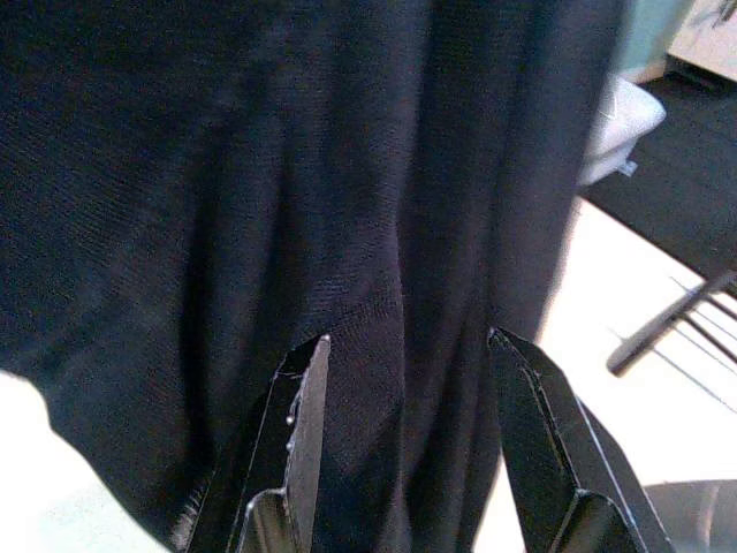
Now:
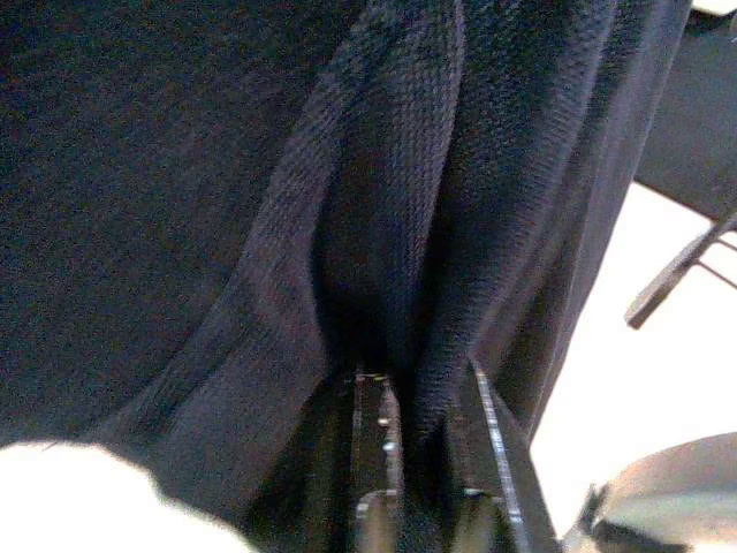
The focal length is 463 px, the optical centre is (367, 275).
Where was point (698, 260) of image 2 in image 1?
[686, 316]
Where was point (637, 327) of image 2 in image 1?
[619, 376]
